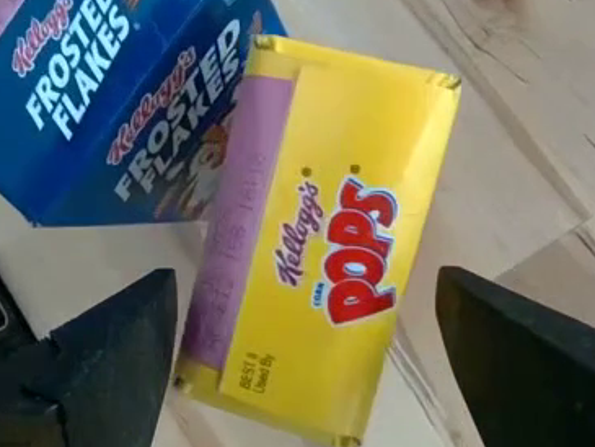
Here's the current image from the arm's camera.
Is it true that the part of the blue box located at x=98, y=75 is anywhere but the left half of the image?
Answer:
no
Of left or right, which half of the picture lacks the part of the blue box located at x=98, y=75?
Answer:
right
